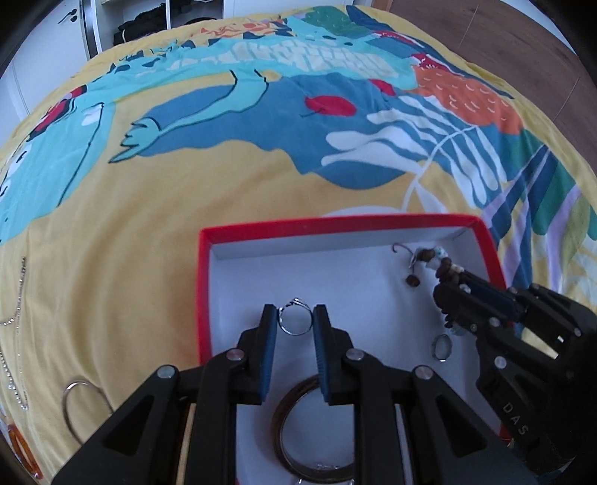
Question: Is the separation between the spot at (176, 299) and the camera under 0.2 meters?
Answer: yes

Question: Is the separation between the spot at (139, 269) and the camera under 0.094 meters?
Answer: no

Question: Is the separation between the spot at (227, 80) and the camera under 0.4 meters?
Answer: yes

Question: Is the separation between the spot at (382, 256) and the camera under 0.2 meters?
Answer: yes

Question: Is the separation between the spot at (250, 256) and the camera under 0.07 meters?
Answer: no

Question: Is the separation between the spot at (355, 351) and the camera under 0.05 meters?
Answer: no

